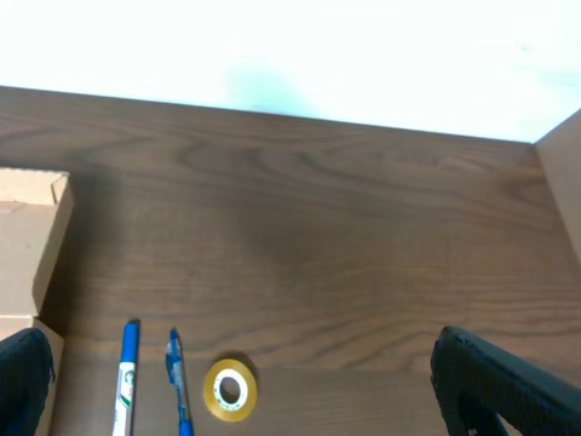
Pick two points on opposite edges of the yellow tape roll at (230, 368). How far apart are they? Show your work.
Real span: about 5.3 cm
Opposite edges: (203, 389), (257, 389)
Apparent span = 257 - 203 = 54 px
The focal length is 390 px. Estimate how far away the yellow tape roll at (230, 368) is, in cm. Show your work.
Depth = focal length * real span / apparent span = 390 * 5.3 / 54 = 38.3 cm
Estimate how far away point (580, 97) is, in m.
0.538
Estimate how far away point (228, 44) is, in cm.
47.7
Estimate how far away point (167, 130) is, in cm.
54.3
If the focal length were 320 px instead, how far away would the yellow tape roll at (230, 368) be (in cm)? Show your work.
Depth = focal length * real span / apparent span = 320 * 5.3 / 54 = 31.4 cm
